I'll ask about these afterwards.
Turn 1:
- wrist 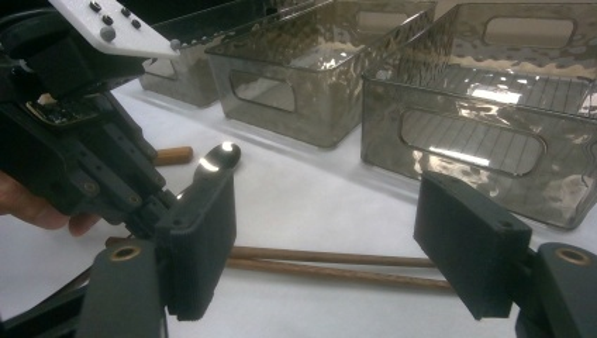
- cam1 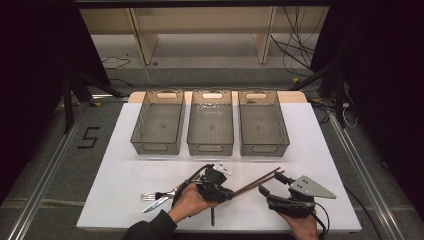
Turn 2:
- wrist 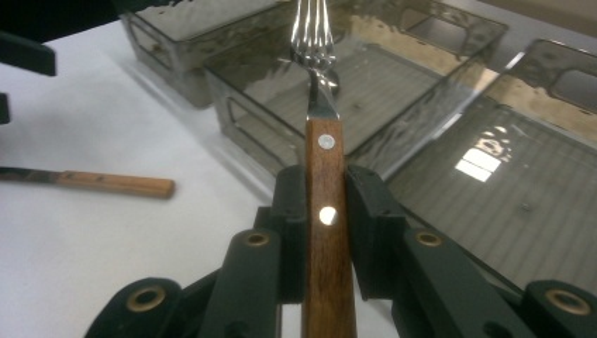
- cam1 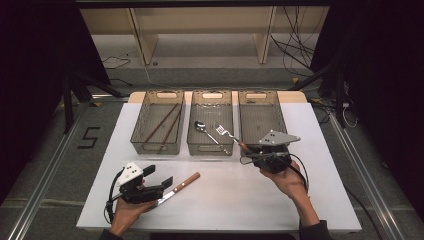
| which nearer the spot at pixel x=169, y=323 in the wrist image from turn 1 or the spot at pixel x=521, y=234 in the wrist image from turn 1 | The spot at pixel x=521, y=234 in the wrist image from turn 1 |
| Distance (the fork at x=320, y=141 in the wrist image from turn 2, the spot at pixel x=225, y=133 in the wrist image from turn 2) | 20.8 centimetres |
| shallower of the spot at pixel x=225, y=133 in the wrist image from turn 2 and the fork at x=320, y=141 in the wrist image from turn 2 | The fork at x=320, y=141 in the wrist image from turn 2 |
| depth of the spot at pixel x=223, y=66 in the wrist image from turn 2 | 26.7 centimetres |
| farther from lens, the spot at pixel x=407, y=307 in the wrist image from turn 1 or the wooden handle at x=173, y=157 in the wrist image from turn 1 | The wooden handle at x=173, y=157 in the wrist image from turn 1 |
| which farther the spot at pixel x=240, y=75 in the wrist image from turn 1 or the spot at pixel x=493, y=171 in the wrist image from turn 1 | The spot at pixel x=240, y=75 in the wrist image from turn 1 |
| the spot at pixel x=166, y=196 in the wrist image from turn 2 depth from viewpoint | 25.3 centimetres |
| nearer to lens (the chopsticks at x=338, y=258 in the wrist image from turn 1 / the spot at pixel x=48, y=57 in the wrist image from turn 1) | The spot at pixel x=48, y=57 in the wrist image from turn 1 |
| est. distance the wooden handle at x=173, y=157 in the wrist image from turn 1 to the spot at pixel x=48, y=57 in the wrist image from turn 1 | 15.5 centimetres |
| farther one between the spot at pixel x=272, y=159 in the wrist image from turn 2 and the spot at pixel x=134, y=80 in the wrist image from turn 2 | The spot at pixel x=134, y=80 in the wrist image from turn 2 |
